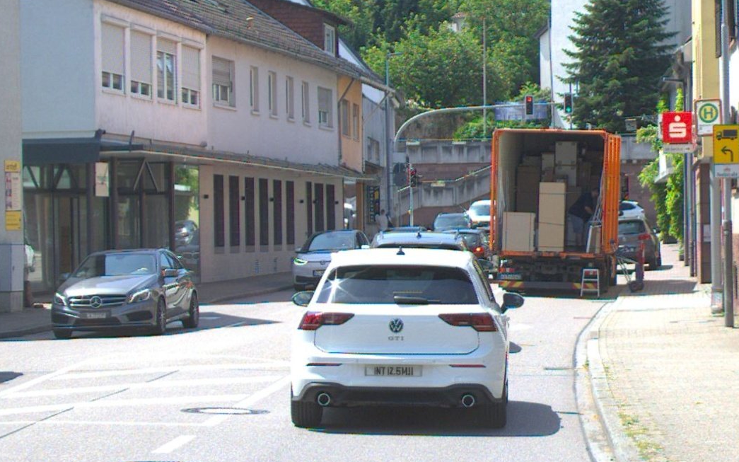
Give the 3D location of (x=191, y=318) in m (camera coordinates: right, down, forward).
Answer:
(-2.96, 1.46, 40.54)

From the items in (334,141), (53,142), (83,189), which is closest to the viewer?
(53,142)

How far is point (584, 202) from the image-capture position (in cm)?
5676

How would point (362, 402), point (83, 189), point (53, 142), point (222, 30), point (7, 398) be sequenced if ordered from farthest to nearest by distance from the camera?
point (222, 30)
point (83, 189)
point (53, 142)
point (7, 398)
point (362, 402)

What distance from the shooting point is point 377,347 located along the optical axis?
18.8 metres

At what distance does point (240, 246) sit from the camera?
6728 cm

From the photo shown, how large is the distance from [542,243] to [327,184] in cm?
2336

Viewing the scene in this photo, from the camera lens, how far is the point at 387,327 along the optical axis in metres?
18.8

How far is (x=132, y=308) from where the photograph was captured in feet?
130

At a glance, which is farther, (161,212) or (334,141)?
(334,141)

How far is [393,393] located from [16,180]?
30.8 meters

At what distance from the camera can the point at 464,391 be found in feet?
61.4

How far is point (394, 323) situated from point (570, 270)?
3852 cm

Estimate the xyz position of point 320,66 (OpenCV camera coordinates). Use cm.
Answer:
(-157, -526, 7820)

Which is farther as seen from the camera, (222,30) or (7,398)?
(222,30)

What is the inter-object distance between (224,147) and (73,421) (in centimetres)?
4516

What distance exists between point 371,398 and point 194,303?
22.0m

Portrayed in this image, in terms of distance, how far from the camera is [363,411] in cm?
1914

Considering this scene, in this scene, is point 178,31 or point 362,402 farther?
point 178,31

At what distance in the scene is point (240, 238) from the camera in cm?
6777

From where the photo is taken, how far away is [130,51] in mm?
56104

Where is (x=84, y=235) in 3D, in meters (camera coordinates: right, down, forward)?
(-6.88, 0.12, 58.73)

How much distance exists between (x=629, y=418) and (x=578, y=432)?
1.63 feet
